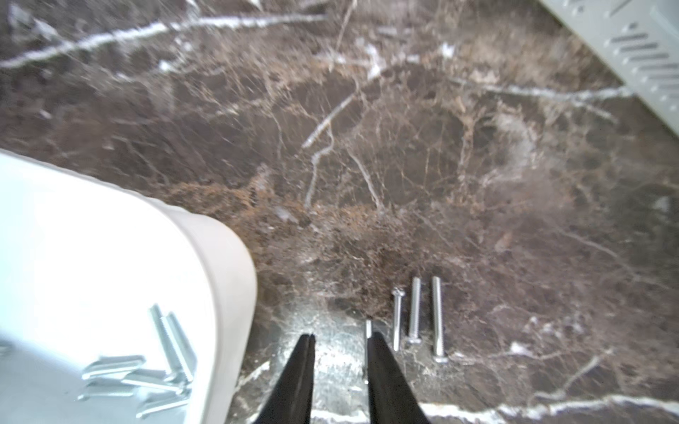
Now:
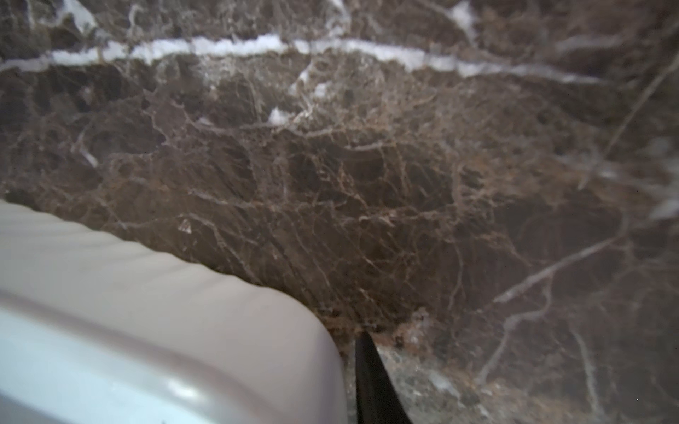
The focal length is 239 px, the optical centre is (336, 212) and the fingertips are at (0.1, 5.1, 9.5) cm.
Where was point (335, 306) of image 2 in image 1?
[209, 177]
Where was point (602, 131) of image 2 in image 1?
[332, 40]
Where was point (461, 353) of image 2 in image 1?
[292, 188]
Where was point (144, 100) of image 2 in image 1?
[83, 70]
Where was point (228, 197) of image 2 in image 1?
[136, 119]
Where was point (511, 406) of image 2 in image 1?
[330, 219]
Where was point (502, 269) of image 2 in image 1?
[302, 125]
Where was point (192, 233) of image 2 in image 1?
[112, 148]
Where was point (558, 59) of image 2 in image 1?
[302, 10]
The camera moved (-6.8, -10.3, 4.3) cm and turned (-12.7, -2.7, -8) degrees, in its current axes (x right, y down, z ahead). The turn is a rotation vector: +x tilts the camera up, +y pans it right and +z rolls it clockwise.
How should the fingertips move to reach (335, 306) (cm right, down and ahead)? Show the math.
Match in image 1: (209, 177)
Lens distortion: small
With the camera's turn undone = (209, 177) rotated by (12.7, 2.7, 8) degrees = (225, 104)
Disparity in y = 104 − 306 = -202 px
Pixels from centre = 104 − 212 = -108 px
Depth = (focal length × move down − pixels from centre × move ahead) ÷ disparity = (239 × (-10.3) − (-108) × 4.3) ÷ (-202) = (-2461.7 − (-464.4)) ÷ (-202) = -1997.3 ÷ (-202) = 9.9 cm
Right of the camera ≈ 0.0 cm
Down from the camera ≈ 3.6 cm
Offset = (right, down, depth) − fingertips = (0.0, 3.6, 9.9) − (0.1, 5.1, 9.5) = (-0.1, -1.5, 0.4) cm
Between the fingers? maybe
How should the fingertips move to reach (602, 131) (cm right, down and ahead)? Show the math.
Match in image 1: (332, 40)
Lens distortion: small
With the camera's turn undone = (332, 40) rotated by (12.7, 2.7, 8) degrees = (377, -56)
Disparity in x = 377 − 602 = -225 px
Pixels from centre = 377 − 336 = 41 px
Depth = (focal length × move right − pixels from centre × move ahead) ÷ disparity = (239 × (-6.8) − 41 × 4.3) ÷ (-225) = (-1625.2 − 176.3) ÷ (-225) = -1801.5 ÷ (-225) = 8.0 cm
Right of the camera = (x − centre x) × depth ÷ focal length = (602 − 336) × 8.0 ÷ 239 = 8.9 cm
Down from the camera = (y − centre y) × depth ÷ focal length = (131 − 212) × 8.0 ÷ 239 = -2.7 cm
Offset = (right, down, depth) − fingertips = (8.9, -2.7, 8.0) − (0.1, 5.1, 9.5) = (8.8, -7.8, -1.5) cm
Between the fingers? no
